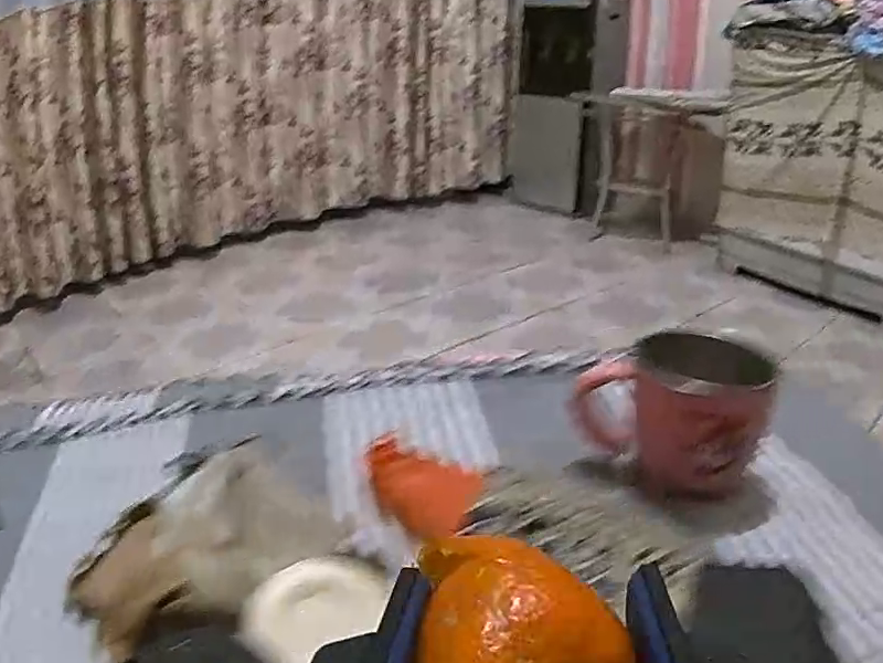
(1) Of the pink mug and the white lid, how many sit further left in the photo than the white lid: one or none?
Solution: none
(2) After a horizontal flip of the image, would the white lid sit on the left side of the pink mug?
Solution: no
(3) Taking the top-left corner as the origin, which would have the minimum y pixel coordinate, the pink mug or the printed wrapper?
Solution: the pink mug
